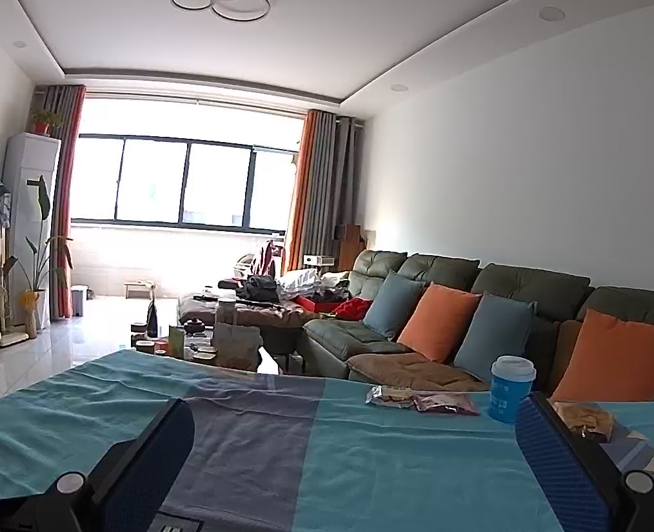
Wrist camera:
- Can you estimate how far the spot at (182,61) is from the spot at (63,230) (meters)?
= 1.921
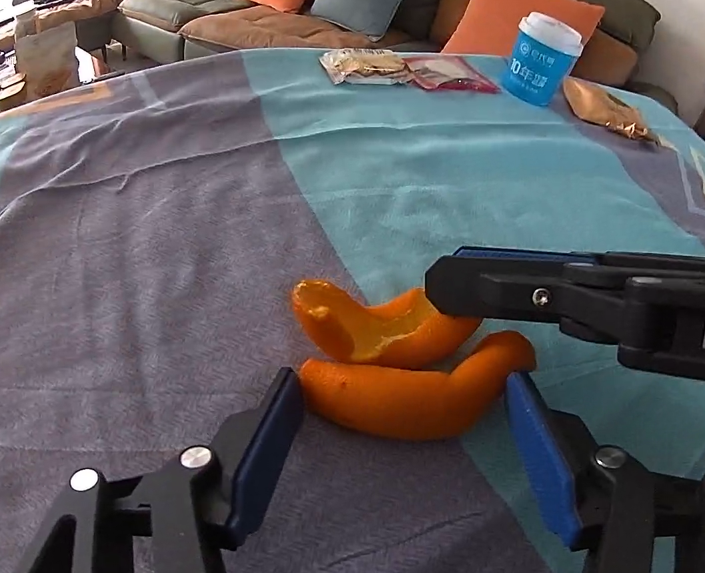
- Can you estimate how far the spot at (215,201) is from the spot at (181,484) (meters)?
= 0.134
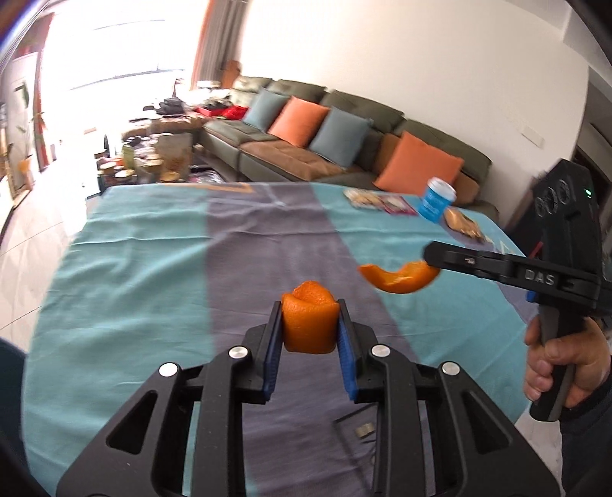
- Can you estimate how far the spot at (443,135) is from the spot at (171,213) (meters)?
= 1.666
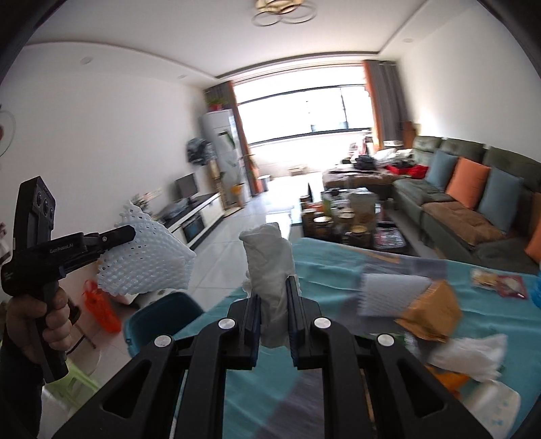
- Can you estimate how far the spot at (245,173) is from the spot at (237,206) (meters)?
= 0.657
